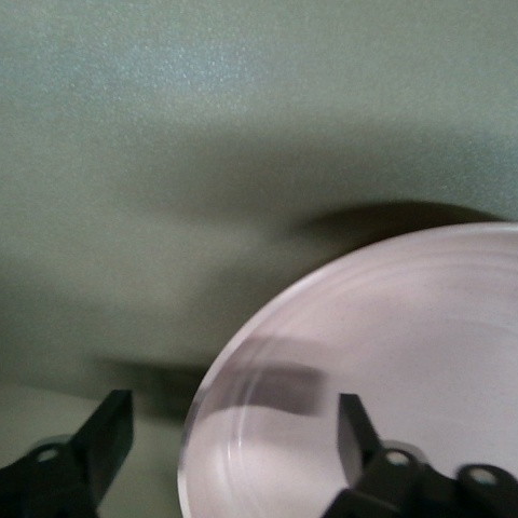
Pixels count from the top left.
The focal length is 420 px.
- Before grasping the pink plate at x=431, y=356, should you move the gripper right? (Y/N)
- Y.
